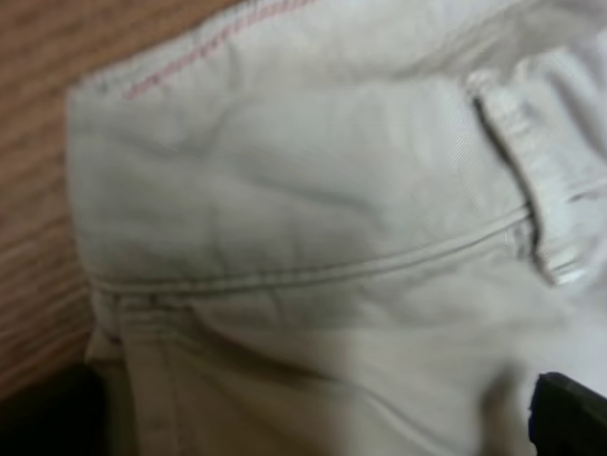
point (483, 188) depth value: 128 mm
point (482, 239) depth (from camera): 125 mm
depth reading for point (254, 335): 114 mm
